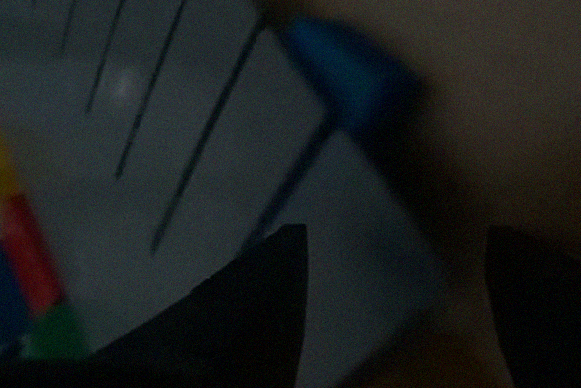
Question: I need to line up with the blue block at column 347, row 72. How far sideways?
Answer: Left: 0.4 in

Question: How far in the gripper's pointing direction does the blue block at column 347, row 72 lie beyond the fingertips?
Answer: 0.9 in

